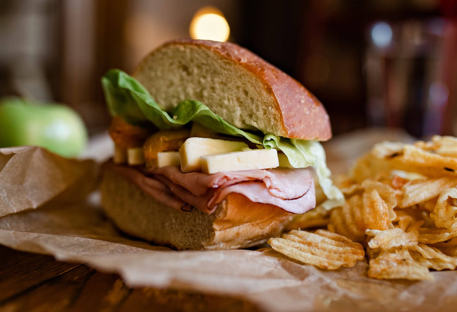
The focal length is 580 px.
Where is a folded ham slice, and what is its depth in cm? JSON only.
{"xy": [225, 184], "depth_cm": 25.6}
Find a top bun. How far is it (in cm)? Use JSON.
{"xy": [233, 87], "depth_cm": 28.8}
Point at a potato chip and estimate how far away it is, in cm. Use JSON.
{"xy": [319, 248], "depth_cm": 26.5}
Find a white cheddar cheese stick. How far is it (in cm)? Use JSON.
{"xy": [240, 161], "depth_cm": 26.5}
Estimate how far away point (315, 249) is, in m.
0.263
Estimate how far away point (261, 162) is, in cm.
27.0
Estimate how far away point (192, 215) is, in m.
0.277
